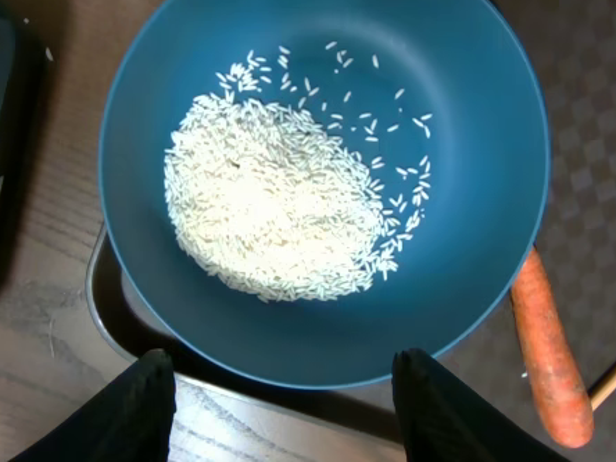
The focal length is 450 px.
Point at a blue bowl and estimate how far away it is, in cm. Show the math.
Location: (403, 11)
Edges: (100, 175), (547, 175)
Size in the image = 547 − 100 = 447 px
Real size ≈ 20.1 cm
Distance = focal length × real size ÷ size in the image = 450 × 20.1 ÷ 447 = 20.2 cm
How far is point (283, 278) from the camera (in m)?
0.246
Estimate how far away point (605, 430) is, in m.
0.289
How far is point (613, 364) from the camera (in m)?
0.281
